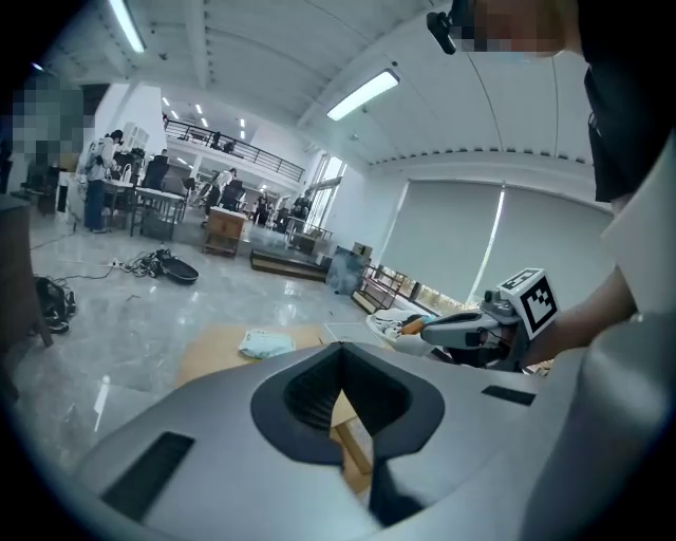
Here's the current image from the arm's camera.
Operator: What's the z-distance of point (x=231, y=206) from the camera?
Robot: 2.541 m, roughly.
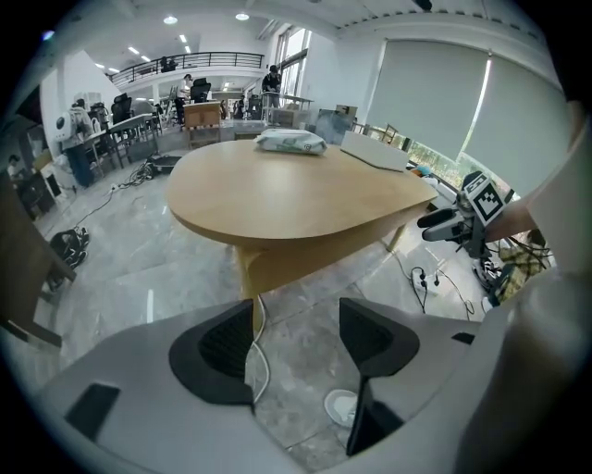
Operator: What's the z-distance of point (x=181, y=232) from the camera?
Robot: 0.658 m, roughly.
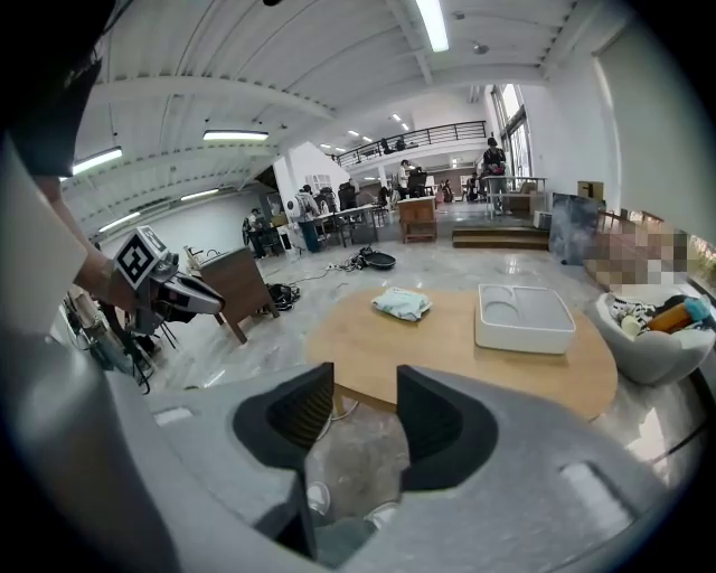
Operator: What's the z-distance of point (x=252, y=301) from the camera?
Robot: 1.395 m, roughly.
